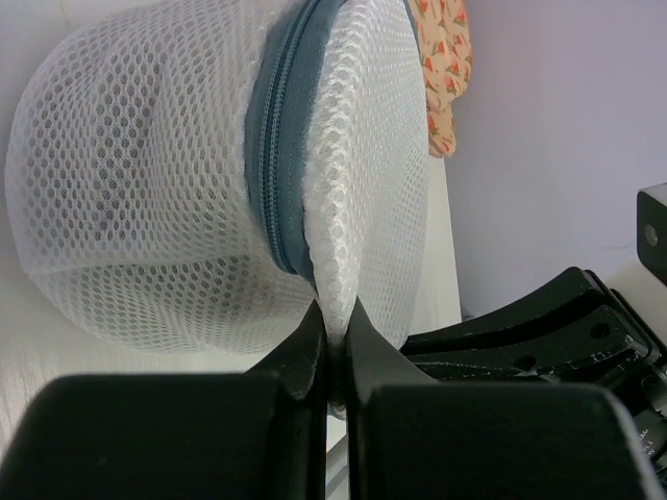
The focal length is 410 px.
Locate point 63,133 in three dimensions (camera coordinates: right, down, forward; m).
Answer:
(-0.093, -0.040, 0.136)

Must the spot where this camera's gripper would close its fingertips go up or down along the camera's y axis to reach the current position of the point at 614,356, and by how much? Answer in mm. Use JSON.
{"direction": "down", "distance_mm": 23}

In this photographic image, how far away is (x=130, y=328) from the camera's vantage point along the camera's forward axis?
161mm

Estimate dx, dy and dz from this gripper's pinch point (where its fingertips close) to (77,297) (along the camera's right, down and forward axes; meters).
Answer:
(-0.098, -0.001, 0.004)

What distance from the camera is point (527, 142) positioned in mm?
664

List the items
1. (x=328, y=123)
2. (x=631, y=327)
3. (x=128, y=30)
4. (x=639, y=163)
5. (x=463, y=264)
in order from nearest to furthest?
(x=328, y=123)
(x=128, y=30)
(x=631, y=327)
(x=639, y=163)
(x=463, y=264)

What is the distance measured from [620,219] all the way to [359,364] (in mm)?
677

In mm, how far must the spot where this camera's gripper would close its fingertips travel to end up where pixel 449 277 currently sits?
538

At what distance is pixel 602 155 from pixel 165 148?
2.225ft

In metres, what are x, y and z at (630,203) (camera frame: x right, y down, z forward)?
(0.433, -0.072, 0.602)

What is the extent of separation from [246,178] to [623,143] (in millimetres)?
675

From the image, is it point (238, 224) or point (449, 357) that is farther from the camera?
point (449, 357)

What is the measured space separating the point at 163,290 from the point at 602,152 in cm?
67.9

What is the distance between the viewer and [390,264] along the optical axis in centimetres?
18.2

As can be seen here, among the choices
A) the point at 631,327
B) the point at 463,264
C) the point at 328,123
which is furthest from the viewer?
the point at 463,264

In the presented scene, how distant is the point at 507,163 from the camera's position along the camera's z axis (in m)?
0.684

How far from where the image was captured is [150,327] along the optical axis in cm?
16.0

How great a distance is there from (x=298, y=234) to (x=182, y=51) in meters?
0.071

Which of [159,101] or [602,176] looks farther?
[602,176]

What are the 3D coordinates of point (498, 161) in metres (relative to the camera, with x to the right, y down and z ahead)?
(0.271, -0.153, 0.691)

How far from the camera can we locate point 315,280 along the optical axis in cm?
10.7

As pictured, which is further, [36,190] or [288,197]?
[36,190]

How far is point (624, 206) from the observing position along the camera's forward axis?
60.6 centimetres

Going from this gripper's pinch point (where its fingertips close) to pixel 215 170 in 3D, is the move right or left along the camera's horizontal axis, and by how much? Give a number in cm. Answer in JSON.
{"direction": "left", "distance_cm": 3.3}

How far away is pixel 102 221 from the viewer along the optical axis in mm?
136

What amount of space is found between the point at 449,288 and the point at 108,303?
566 millimetres

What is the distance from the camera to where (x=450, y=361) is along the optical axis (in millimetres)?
192
